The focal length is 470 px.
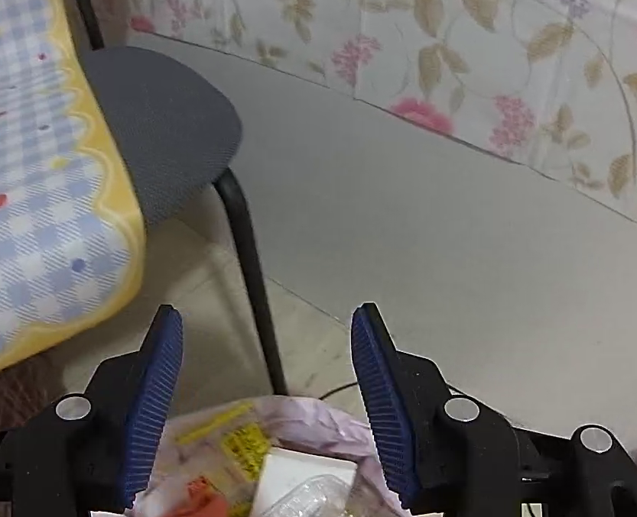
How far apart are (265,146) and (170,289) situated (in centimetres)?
34.4

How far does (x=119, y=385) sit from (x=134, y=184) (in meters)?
0.251

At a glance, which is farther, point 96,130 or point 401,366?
point 96,130

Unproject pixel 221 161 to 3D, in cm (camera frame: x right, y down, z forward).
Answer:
(-7.4, -7.4, 34.8)

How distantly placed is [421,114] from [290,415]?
338 millimetres

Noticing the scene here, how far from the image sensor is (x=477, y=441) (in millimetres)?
73

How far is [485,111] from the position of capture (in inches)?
17.61

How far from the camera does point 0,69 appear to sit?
453 mm

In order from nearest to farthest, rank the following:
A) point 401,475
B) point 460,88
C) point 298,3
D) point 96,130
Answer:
1. point 401,475
2. point 96,130
3. point 460,88
4. point 298,3

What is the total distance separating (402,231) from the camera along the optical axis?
612 mm

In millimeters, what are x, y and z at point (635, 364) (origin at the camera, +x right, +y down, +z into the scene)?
(405, 146, 492)

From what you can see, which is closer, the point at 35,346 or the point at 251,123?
the point at 35,346

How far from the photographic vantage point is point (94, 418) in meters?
0.073

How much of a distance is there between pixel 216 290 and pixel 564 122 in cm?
64.7

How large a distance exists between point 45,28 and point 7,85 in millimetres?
97

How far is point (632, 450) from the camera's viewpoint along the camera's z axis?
565 millimetres

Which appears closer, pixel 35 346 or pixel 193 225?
pixel 35 346

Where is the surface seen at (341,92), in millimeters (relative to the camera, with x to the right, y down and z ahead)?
(30, -198, 539)

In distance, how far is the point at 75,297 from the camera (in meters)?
0.290

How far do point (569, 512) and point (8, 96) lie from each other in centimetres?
55.7

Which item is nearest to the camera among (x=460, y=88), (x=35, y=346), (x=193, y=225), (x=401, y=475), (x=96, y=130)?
(x=401, y=475)

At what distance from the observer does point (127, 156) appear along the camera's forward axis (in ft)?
1.052

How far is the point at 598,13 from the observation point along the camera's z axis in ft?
1.049
